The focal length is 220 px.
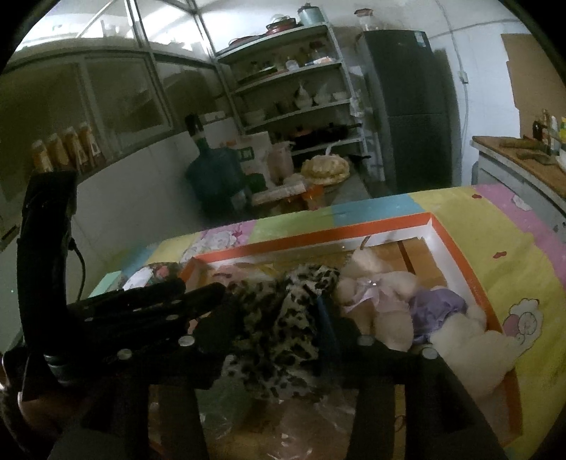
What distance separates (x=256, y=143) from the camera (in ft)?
3.843

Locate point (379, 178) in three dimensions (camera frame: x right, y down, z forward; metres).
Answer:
(1.004, -0.636, 1.960)

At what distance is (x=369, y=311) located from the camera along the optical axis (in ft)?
0.371

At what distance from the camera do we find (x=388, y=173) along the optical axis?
5.680 feet

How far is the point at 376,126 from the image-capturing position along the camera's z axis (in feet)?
5.425

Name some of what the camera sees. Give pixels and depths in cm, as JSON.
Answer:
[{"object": "leopard-print cloth", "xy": [279, 318], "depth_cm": 11.0}]

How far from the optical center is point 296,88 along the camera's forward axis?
160.6 centimetres

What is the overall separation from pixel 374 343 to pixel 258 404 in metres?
0.109

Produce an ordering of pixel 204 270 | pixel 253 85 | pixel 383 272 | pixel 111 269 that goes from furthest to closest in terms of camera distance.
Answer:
1. pixel 253 85
2. pixel 111 269
3. pixel 204 270
4. pixel 383 272

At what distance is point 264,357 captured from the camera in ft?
0.321

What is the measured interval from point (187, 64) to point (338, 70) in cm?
128.7

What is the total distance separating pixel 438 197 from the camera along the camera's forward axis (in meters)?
0.261

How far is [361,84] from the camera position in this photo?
150.1 cm

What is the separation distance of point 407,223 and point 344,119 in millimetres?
1935

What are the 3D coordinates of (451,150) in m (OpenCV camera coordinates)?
(1.501, -0.799, 1.328)

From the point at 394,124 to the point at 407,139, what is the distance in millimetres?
170

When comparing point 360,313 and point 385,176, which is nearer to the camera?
point 360,313

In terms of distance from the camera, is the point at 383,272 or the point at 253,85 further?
the point at 253,85
